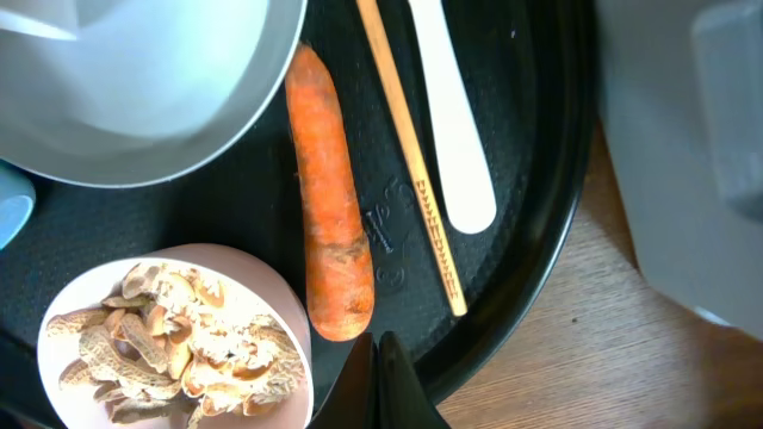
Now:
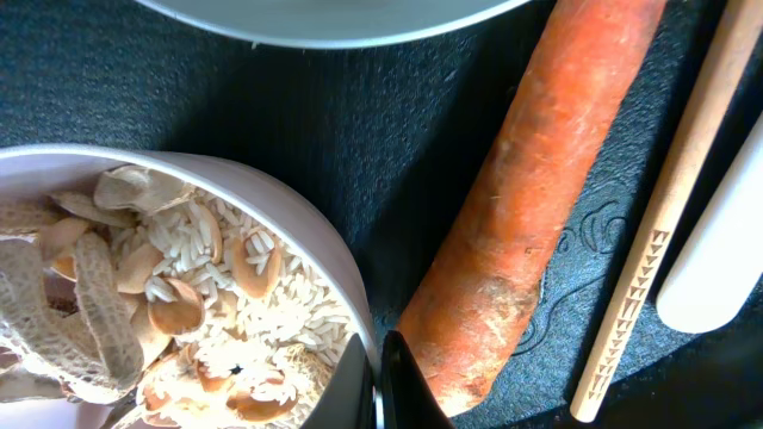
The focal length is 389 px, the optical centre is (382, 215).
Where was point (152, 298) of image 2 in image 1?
[169, 332]
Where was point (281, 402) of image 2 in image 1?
[266, 364]
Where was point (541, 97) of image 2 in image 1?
[300, 148]
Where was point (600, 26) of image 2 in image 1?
[302, 108]
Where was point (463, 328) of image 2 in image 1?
[327, 279]
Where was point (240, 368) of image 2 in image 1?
[232, 353]
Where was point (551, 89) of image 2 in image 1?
[301, 143]
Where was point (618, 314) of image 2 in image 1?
[431, 238]
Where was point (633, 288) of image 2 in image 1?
[428, 219]
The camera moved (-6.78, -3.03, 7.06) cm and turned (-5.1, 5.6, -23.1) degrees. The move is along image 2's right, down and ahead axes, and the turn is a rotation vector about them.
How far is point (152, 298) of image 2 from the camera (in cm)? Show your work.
In image 1: (169, 332)
Lens distortion: small
With the camera's turn undone = (169, 332) rotated by (5.1, -5.6, 23.1) degrees = (96, 198)
Parallax in y = 198 - 298 = -100 px
Pixels from centre = 198 - 215 = -17 px
Depth = (focal length · move down - pixels from centre · move ahead) / parallax = (389 · (-3.03) - (-17) · 7.06) / (-100) = (-1178.67 - (-120.02)) / (-100) = -1058.65 / (-100) = 10.6 cm
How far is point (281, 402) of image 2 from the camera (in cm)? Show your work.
In image 1: (266, 364)
Lens distortion: small
With the camera's turn undone = (266, 364) rotated by (5.1, -5.6, 23.1) degrees = (184, 266)
Parallax in y = 266 - 402 = -136 px
Pixels from centre = 266 - 215 = 51 px
Depth = (focal length · move down - pixels from centre · move ahead) / parallax = (389 · (-3.03) - 51 · 7.06) / (-136) = (-1178.67 - 360.06) / (-136) = -1538.73 / (-136) = 11.3 cm
